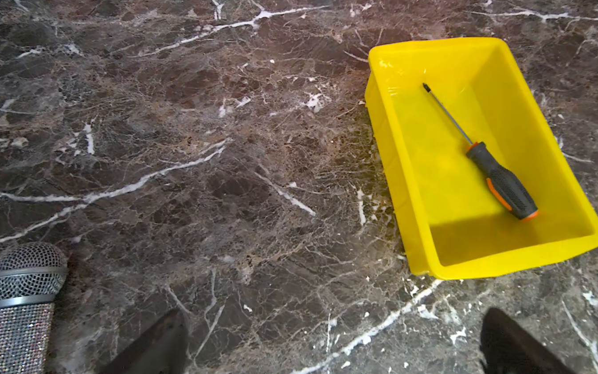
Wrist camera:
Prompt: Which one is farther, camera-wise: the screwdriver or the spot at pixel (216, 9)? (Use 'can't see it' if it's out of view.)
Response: the spot at pixel (216, 9)

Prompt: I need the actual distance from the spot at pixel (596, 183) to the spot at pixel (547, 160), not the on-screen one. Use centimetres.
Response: about 13.9 cm

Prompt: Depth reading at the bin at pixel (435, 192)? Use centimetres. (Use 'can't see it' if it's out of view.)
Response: about 34.1 cm

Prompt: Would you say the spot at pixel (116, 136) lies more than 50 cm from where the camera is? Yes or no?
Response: no

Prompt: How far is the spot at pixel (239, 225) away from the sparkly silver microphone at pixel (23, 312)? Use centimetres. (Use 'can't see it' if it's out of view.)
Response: about 17.5 cm

